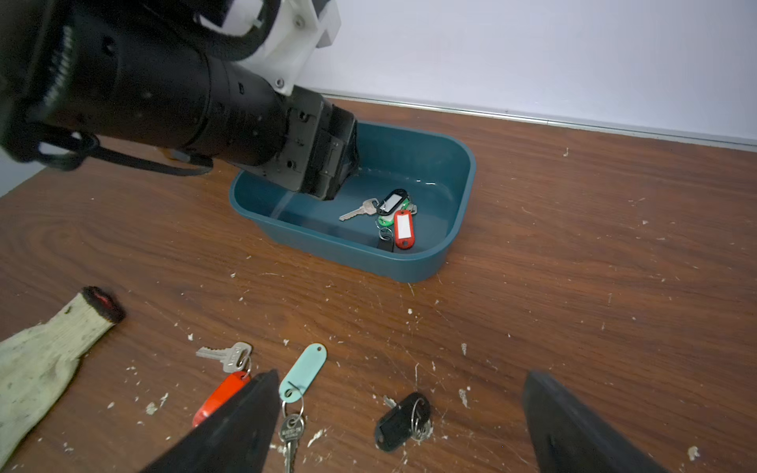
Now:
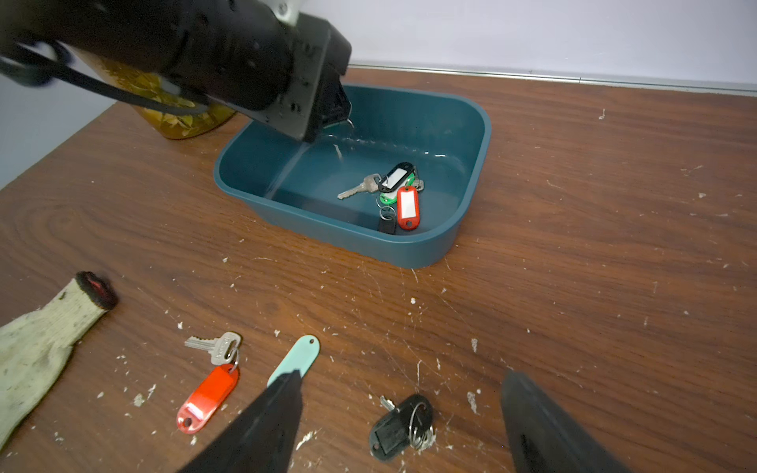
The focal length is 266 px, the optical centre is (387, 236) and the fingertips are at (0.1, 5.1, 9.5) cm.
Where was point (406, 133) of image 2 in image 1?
[400, 163]
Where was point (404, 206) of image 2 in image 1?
[400, 228]
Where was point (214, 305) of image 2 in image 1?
[224, 317]
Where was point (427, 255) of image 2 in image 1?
[422, 271]
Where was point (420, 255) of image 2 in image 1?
[417, 271]
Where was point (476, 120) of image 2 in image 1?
[462, 156]
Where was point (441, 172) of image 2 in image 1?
[431, 198]
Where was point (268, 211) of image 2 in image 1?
[276, 230]
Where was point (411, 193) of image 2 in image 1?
[406, 216]
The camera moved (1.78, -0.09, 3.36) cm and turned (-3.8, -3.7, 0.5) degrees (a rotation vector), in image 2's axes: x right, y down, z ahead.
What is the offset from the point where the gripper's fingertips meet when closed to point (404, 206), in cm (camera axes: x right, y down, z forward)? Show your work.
Match in image 1: (400, 228)
Lens distortion: small
Without the rotation = (400, 228) rotated by (3.8, 3.7, -0.5) degrees = (417, 210)
Disparity in x = 417 - 404 = 13 px
Pixels from centre = 417 - 387 = 30 px
Depth = (focal length · move right - pixels from centre · move ahead) / disparity = (266 · 1.78 - 30 · 3.36) / 13 = (473.48 - 100.8) / 13 = 372.68 / 13 = 28.7 cm
Right of the camera ≈ 1.8 cm
Down from the camera ≈ -3.0 cm
Offset = (right, down, depth) - fingertips = (1.8, -3.0, 28.7) - (0.1, 5.1, 9.5) = (1.7, -8.1, 19.2) cm
Would closing now pinch that exact spot? no
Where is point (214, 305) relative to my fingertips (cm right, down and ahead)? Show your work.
Match in image 1: (224, 317)
Lens distortion: small
Without the rotation = (224, 317) rotated by (3.8, 3.7, -0.5) degrees = (250, 297)
Disparity in x = 250 - 214 = 36 px
Pixels from centre = 250 - 387 = -137 px
Depth = (focal length · move right - pixels from centre · move ahead) / disparity = (266 · 1.78 - (-137) · 3.36) / 36 = (473.48 - (-460.32)) / 36 = 933.8 / 36 = 25.9 cm
Right of the camera ≈ -16.9 cm
Down from the camera ≈ 6.3 cm
Offset = (right, down, depth) - fingertips = (-16.9, 6.3, 25.9) - (0.1, 5.1, 9.5) = (-17.0, 1.2, 16.4) cm
Would closing now pinch that exact spot? no
